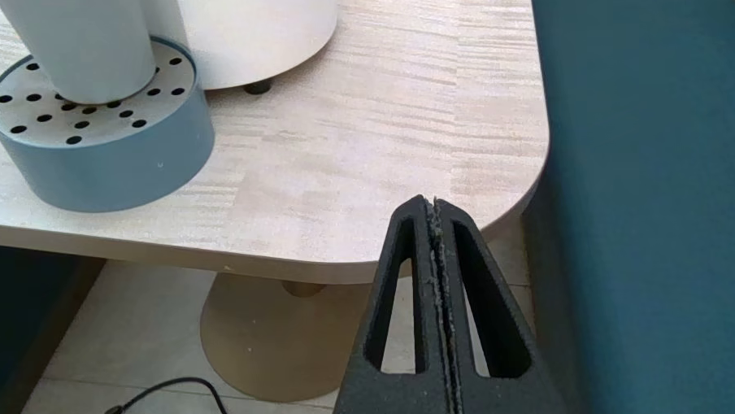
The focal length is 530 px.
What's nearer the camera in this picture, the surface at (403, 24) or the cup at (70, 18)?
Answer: The cup at (70, 18).
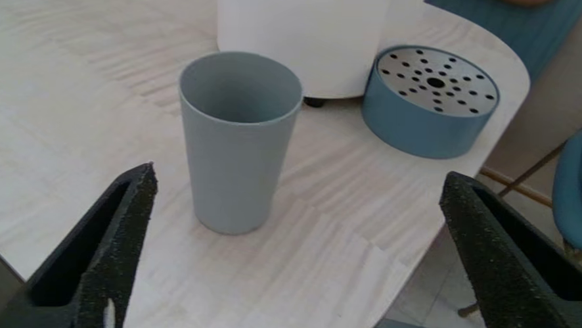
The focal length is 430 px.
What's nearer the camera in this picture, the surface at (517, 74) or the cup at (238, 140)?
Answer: The cup at (238, 140).
